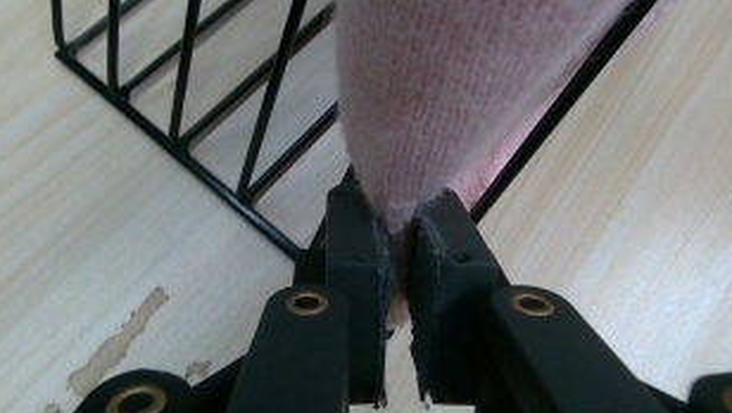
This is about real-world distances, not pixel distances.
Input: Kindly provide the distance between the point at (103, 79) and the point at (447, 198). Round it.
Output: About 15 cm.
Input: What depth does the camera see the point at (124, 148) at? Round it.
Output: About 18 cm.
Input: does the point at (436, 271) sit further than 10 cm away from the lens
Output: Nope.
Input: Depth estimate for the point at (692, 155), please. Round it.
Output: About 20 cm.
